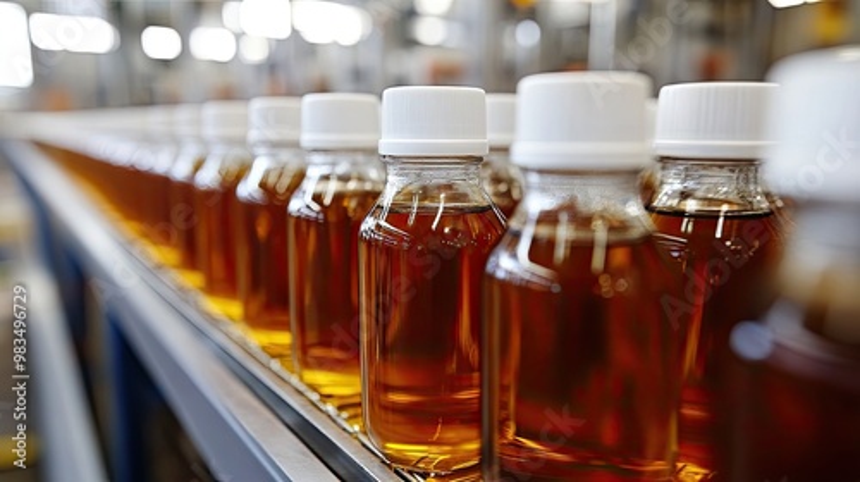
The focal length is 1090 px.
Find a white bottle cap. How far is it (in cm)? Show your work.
Position in the image: (582, 121)
Edge pixels: (516, 124), (644, 117)
Size in pixels = sqrt((644 - 516)**2 + (124 - 117)**2) = 128 px
Actual size ~ 3.4 cm
Distance = focal length * actual size / size in pixels = 1090 * 3.4 / 128 = 29.0 cm
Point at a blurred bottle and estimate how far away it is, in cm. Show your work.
Position in the image: (427, 281)
Edge pixels: (420, 470), (434, 88)
Size in pixels = sqrt((434 - 420)**2 + (470 - 88)**2) = 382 px
Actual size ~ 12.2 cm
Distance = focal length * actual size / size in pixels = 1090 * 12.2 / 382 = 34.8 cm
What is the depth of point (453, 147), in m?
0.34
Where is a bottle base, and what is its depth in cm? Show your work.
Position in the image: (432, 458)
Edge pixels: (382, 455), (479, 458)
Size in pixels = sqrt((479 - 382)**2 + (458 - 455)**2) = 97 px
Actual size ~ 3.1 cm
Distance = focal length * actual size / size in pixels = 1090 * 3.1 / 97 = 34.8 cm
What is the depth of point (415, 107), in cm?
33.8
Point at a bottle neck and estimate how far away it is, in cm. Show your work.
Position in the image: (585, 203)
Edge pixels: (523, 197), (645, 212)
Size in pixels = sqrt((645 - 523)**2 + (212 - 197)**2) = 123 px
Actual size ~ 3.4 cm
Distance = focal length * actual size / size in pixels = 1090 * 3.4 / 123 = 30.1 cm
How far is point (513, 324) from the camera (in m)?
0.30
